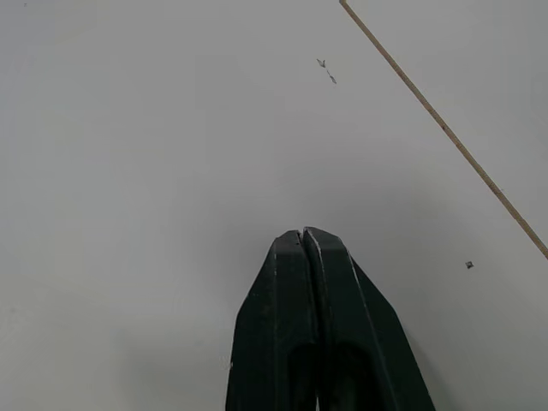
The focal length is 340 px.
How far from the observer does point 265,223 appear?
0.107 meters

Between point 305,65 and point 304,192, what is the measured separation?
0.054 meters

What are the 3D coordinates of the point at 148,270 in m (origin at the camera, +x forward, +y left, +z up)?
(0.102, 0.039, -0.020)

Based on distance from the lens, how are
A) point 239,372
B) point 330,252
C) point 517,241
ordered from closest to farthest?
point 239,372 → point 330,252 → point 517,241

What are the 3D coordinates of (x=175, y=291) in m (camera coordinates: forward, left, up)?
(0.099, 0.030, -0.026)

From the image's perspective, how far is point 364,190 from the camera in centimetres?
11.2

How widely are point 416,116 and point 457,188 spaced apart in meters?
0.031

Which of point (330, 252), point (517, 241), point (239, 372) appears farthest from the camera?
point (517, 241)

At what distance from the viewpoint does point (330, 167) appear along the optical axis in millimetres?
114

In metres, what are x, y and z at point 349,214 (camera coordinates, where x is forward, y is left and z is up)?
(0.108, -0.024, -0.003)

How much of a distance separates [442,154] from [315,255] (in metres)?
0.073

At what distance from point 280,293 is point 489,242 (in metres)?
0.081

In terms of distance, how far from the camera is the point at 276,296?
64 mm

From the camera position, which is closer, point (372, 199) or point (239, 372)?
point (239, 372)

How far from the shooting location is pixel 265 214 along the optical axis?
0.108 m

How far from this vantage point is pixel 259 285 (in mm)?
67

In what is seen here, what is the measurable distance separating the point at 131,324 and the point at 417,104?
0.406 ft

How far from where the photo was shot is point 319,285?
0.067 meters

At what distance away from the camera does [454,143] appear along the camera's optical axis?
119 mm

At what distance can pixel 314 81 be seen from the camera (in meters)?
0.128

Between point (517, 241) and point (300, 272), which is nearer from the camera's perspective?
point (300, 272)

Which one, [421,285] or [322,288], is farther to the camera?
[421,285]
